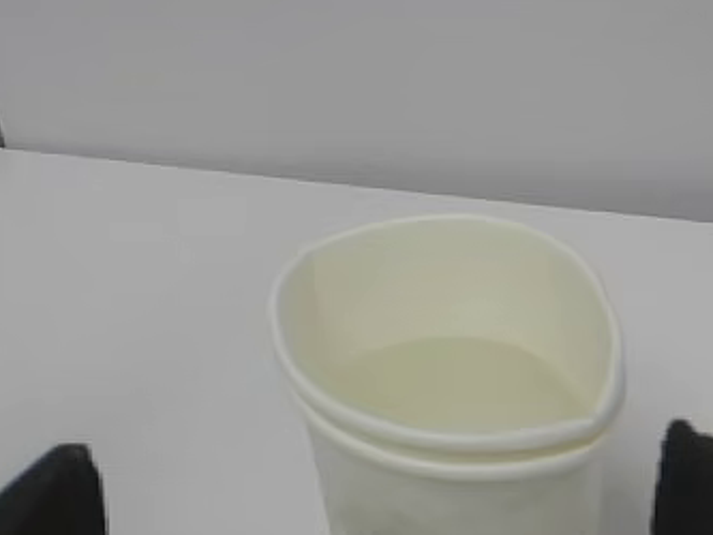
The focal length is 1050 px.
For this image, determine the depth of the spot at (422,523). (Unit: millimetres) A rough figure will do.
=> 181 mm
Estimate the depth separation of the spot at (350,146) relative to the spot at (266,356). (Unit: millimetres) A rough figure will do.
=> 106 mm
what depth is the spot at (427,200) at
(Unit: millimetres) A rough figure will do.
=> 428 mm
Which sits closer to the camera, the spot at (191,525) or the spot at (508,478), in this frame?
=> The spot at (508,478)
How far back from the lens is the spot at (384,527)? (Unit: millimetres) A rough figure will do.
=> 188 mm
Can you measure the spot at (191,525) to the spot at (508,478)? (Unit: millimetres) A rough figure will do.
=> 138 mm
